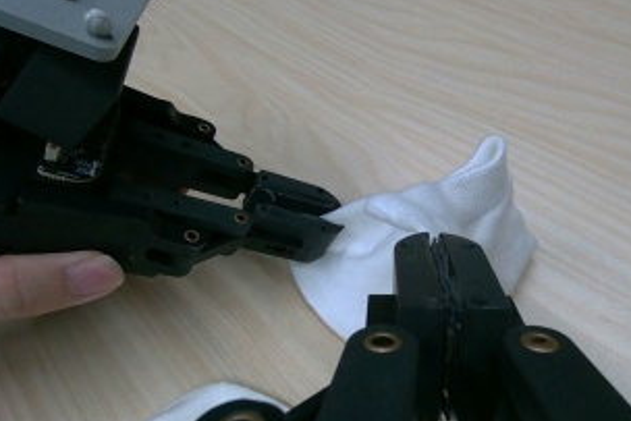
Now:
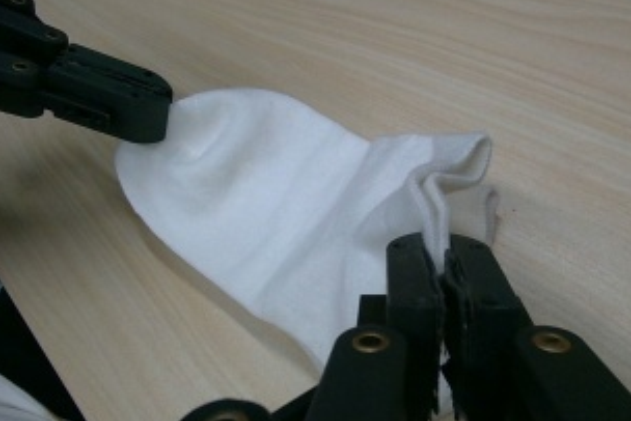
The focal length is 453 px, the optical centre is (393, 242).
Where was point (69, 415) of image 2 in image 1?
out of view
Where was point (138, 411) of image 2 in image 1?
out of view
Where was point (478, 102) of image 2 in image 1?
out of view
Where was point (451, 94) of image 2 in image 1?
hidden
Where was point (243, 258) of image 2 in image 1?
out of view
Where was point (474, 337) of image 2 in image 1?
on the gripper
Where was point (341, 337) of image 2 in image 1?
on the gripper
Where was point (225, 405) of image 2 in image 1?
on the gripper
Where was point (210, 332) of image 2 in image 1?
out of view
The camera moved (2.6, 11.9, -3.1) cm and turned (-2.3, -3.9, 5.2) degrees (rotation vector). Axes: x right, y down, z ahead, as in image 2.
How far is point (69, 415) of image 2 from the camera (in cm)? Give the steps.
Match in image 1: out of view, so can't triangulate
Estimated depth ≈ 23.0 cm
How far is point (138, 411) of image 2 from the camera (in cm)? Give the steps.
Match in image 1: out of view, so can't triangulate
Estimated depth ≈ 17.1 cm
